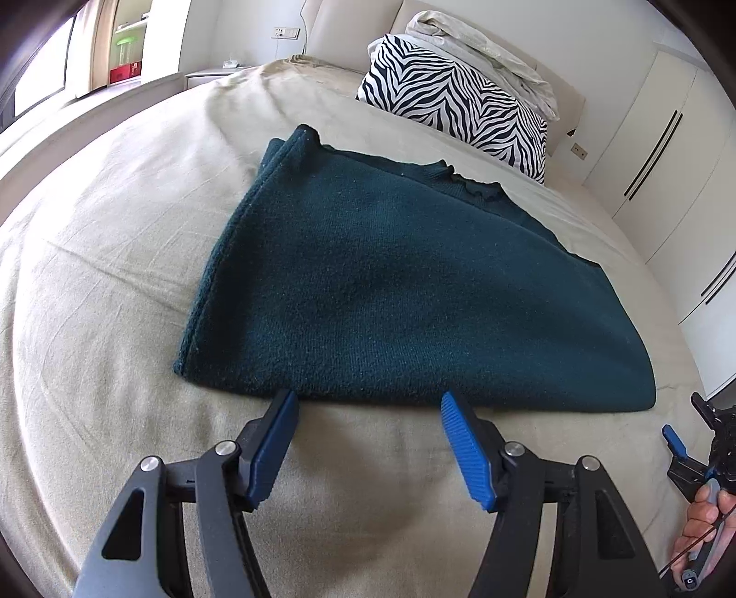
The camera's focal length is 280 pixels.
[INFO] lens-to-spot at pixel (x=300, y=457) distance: 10.7 cm
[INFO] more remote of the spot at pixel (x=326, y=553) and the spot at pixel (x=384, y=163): The spot at pixel (x=384, y=163)
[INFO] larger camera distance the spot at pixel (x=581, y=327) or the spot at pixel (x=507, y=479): The spot at pixel (x=581, y=327)
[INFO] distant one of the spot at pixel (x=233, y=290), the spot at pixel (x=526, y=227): The spot at pixel (x=526, y=227)
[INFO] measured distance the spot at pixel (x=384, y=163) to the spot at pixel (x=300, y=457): 29.0 cm
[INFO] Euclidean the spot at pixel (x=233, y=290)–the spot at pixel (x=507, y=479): 13.7 cm
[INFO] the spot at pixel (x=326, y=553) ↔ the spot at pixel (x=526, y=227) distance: 39.0 cm
